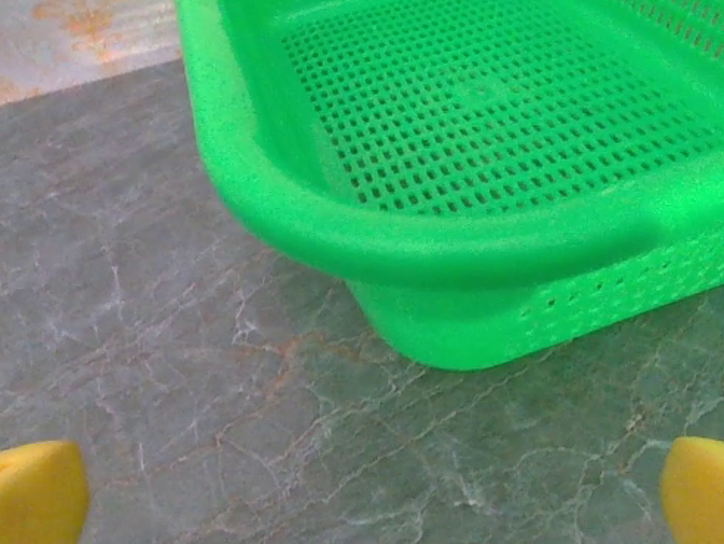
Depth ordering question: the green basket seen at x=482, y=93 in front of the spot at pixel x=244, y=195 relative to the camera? no
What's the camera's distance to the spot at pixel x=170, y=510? around 0.177 m
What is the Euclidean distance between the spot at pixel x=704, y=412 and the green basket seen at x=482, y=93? around 0.192 m
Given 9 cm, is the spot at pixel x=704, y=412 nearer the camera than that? no
